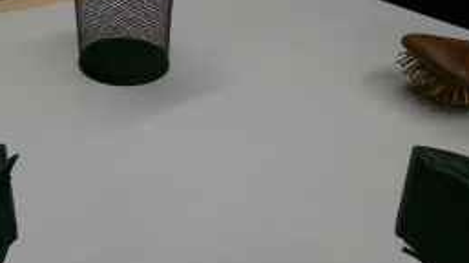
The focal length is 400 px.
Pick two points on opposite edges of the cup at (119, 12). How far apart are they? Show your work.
True span ≈ 7.5 cm
Edges: (75, 12), (170, 12)
Span in pixels = 170 - 75 = 95 px
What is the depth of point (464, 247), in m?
0.076
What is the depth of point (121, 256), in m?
0.209
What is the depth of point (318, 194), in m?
0.258
